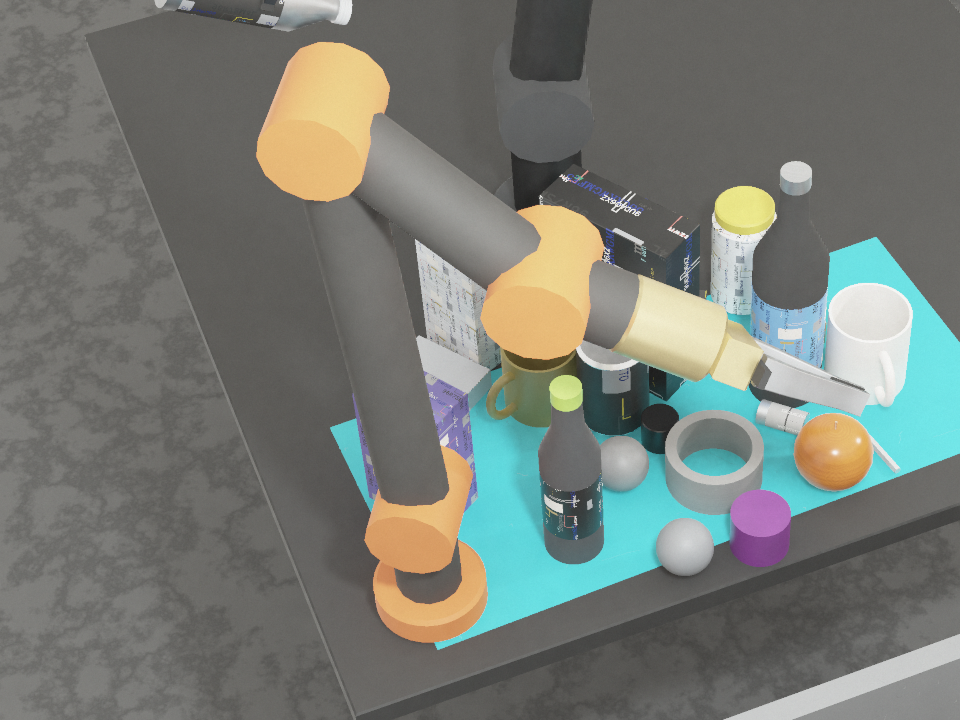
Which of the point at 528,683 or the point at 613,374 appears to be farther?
the point at 528,683

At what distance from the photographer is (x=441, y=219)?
5.477ft

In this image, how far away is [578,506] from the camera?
6.788ft

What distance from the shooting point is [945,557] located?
2.886 meters

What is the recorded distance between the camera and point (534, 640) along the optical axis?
2079 millimetres

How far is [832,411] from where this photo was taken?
2248mm

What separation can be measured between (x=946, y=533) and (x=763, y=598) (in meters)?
0.272

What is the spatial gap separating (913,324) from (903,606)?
635 millimetres

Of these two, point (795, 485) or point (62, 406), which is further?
point (62, 406)

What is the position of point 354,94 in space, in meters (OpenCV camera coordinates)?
(-0.096, -0.202, 1.643)

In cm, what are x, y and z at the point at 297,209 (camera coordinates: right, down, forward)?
(-21.2, -17.5, 251.0)

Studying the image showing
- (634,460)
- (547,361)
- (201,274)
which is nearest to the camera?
(634,460)

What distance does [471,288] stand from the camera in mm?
2210

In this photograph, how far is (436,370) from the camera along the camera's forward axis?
7.502ft

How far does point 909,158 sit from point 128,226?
140.6cm

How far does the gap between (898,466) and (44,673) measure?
1.244 m

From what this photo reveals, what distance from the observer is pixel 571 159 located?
2354 mm

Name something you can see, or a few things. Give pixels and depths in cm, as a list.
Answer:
- ball (623,463): 215.4 cm
- cylinder (760,528): 209.1 cm
